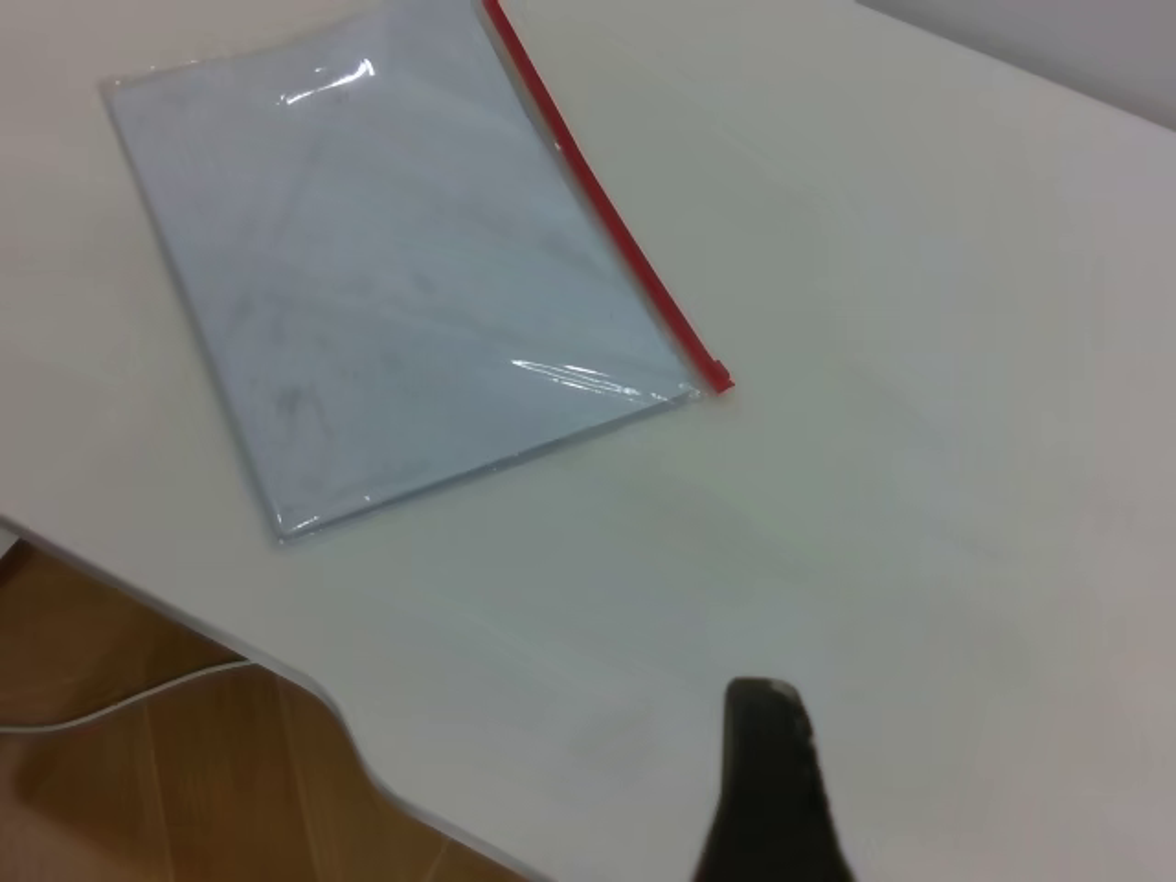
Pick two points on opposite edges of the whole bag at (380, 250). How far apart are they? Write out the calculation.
Actual span ~ 22.2 cm
Endpoints: (193, 325), (569, 176)
Span in pixels = sqrt((569 - 193)**2 + (325 - 176)**2) = 404 px
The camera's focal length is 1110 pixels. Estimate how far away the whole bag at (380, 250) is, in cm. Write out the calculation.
Distance from the camera = focal length * actual span / span in pixels = 1110 * 22.2 / 404 = 61.0 cm
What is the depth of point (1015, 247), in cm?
64.5
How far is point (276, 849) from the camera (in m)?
1.20
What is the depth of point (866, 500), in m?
0.55
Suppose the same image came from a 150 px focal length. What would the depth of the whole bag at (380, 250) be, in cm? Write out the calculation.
Distance from the camera = focal length * actual span / span in pixels = 150 * 22.2 / 404 = 8.2 cm
